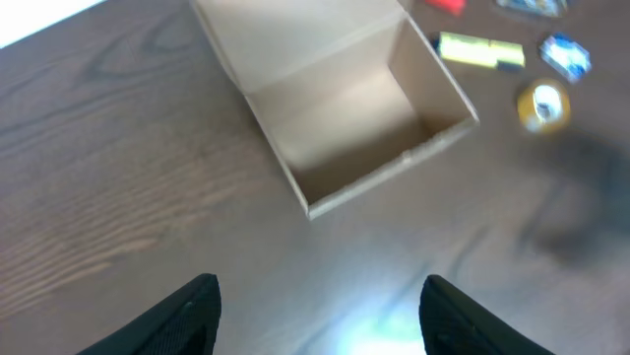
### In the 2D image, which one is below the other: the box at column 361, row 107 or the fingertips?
the fingertips

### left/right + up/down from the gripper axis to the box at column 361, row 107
59 millimetres to the right, then 31 millimetres down

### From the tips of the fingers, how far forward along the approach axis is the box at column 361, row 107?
347 millimetres

